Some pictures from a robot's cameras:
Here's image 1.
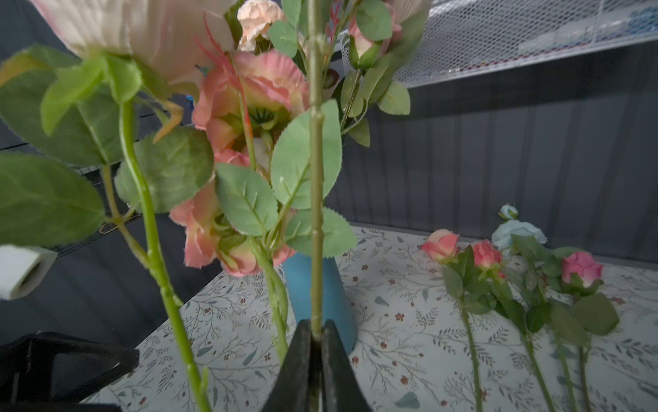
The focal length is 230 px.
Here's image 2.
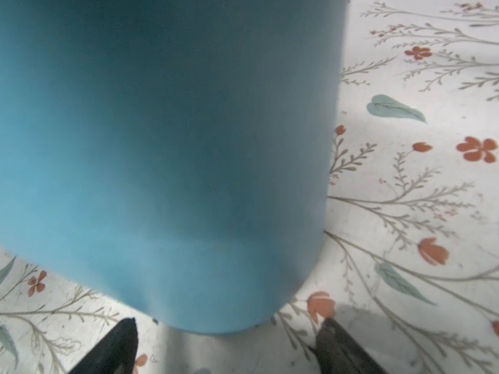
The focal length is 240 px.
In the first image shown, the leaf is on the left.
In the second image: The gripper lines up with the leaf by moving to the right.
